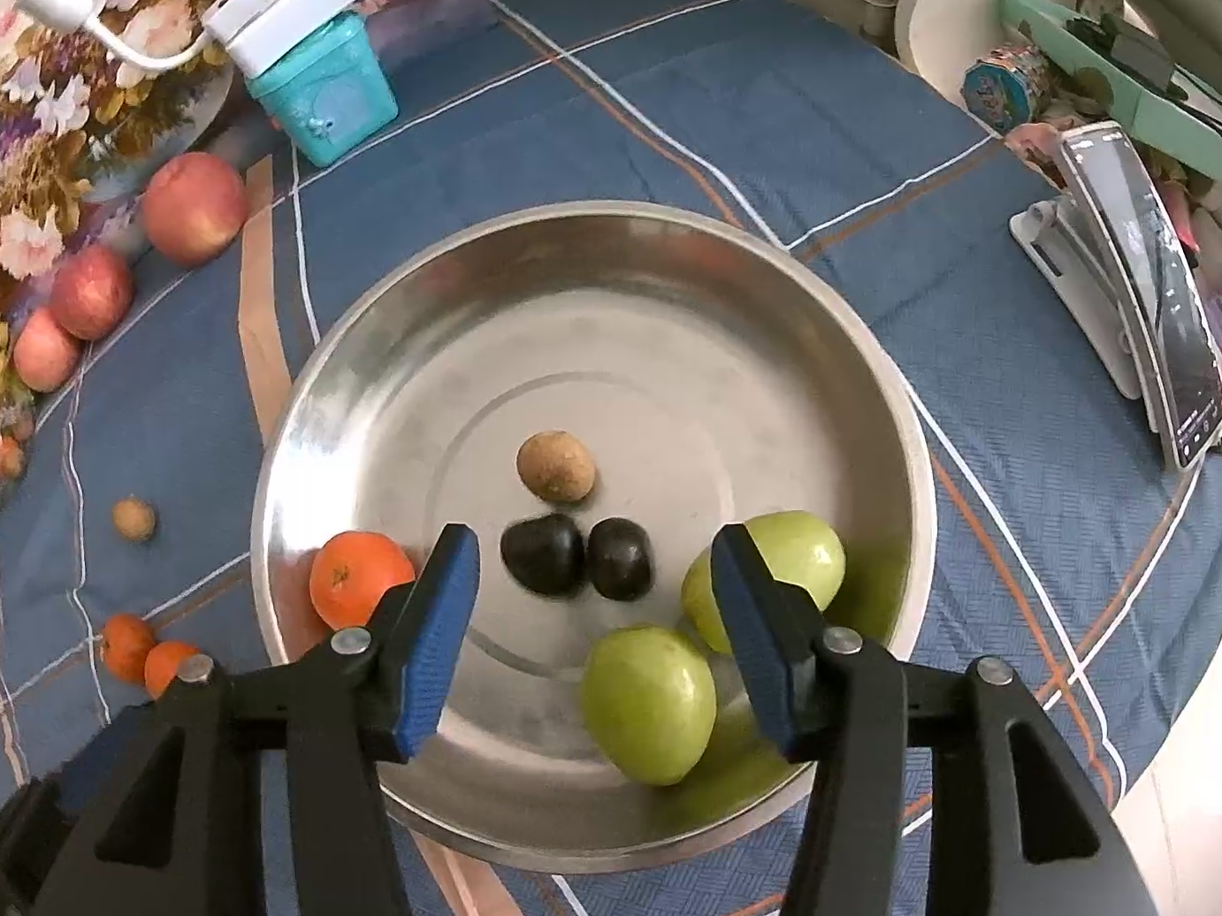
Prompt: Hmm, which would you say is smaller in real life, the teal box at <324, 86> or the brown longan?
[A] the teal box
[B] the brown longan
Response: [B] the brown longan

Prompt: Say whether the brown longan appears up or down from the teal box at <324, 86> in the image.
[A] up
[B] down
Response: [B] down

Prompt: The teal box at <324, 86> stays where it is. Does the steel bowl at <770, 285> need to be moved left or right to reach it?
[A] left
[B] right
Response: [A] left

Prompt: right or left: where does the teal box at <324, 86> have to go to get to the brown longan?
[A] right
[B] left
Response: [A] right

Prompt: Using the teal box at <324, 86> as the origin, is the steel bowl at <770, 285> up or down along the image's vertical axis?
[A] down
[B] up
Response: [A] down

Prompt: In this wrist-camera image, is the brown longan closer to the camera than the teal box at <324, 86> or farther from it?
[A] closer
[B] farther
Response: [A] closer

